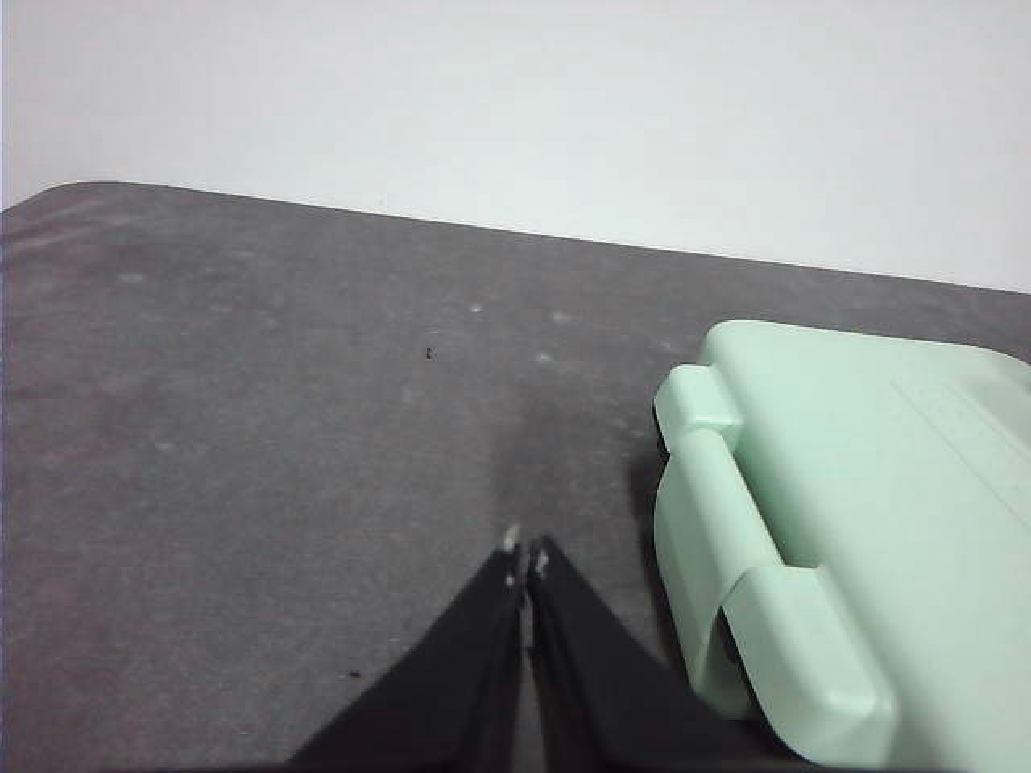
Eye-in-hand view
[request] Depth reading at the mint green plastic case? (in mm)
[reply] Around 228 millimeters.
